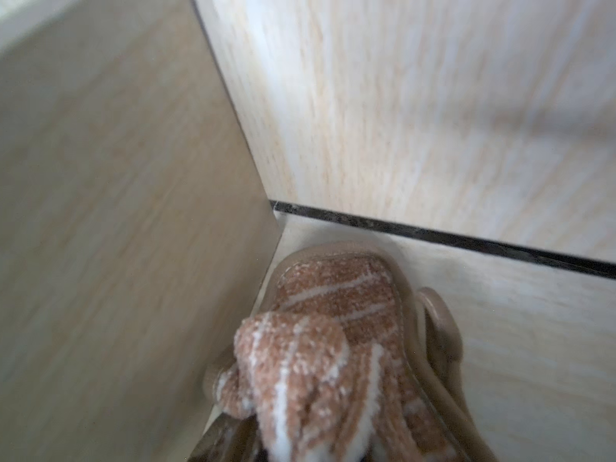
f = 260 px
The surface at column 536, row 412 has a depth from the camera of 9.8 centimeters.
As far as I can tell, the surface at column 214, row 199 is 9.0 centimeters from the camera.
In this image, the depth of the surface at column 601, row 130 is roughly 6.2 centimeters.
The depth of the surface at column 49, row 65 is 4.6 centimeters.
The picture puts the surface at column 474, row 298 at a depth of 11.0 centimeters.
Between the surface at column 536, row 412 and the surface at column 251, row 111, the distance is 14.8 centimeters.
